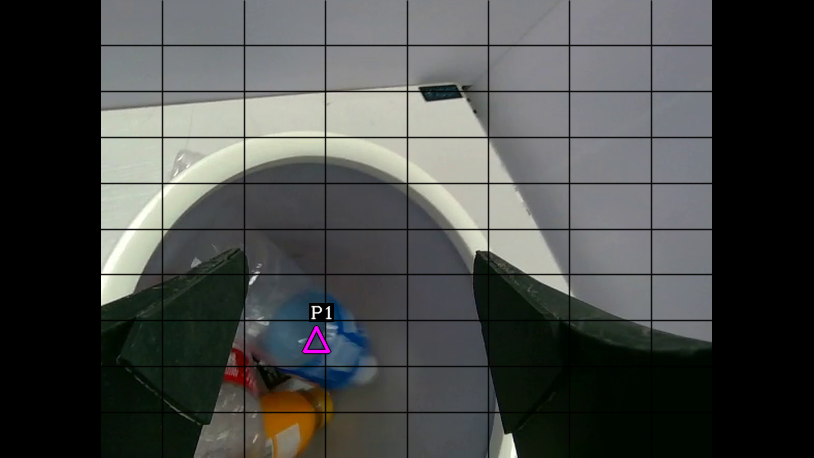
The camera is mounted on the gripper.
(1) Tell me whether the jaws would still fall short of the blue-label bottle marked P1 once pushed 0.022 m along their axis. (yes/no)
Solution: yes
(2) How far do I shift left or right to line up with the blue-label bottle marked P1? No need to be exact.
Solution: left 0.04 m
